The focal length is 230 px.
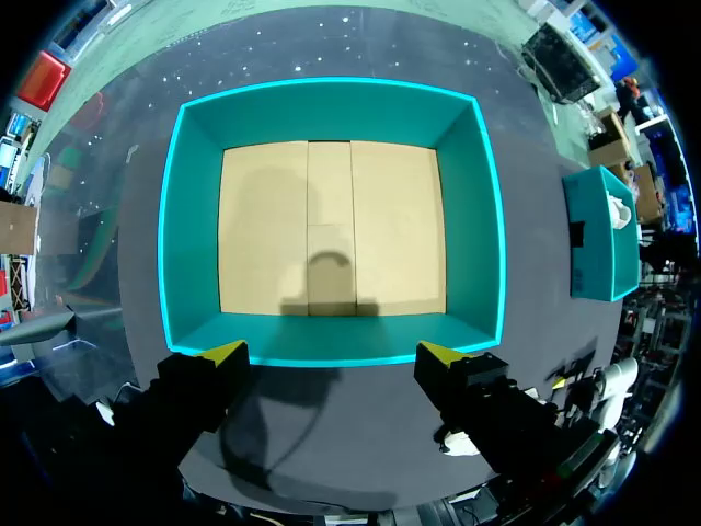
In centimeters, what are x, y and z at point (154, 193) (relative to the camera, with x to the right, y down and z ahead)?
(-35.9, -13.2, 32.2)

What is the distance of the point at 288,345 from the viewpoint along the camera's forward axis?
0.750ft

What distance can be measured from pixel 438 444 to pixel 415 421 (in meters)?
0.114

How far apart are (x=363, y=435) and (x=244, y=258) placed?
1.242ft

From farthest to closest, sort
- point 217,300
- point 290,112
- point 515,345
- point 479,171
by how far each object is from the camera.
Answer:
point 515,345
point 217,300
point 290,112
point 479,171

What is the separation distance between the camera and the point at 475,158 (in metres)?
0.229

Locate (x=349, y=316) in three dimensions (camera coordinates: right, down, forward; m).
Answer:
(0.011, 0.079, 0.334)

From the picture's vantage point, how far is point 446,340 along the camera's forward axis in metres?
0.228

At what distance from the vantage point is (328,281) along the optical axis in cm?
33.3

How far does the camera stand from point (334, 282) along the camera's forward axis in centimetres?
33.3

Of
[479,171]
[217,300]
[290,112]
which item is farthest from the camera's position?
[217,300]

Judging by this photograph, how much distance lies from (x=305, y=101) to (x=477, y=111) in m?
0.211

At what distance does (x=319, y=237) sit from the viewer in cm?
33.2

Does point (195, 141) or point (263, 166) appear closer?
point (195, 141)

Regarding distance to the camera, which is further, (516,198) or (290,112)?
(516,198)

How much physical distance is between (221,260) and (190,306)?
10.3 cm

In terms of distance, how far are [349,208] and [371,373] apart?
0.849 feet

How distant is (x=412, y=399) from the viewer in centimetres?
34.6

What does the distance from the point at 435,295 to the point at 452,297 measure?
0.099 feet

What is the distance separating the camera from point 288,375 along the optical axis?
1.107 feet

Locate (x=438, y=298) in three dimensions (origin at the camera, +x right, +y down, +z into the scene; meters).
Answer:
(0.151, 0.057, 0.340)

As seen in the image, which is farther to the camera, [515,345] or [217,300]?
[515,345]

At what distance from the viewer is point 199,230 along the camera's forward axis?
0.272m
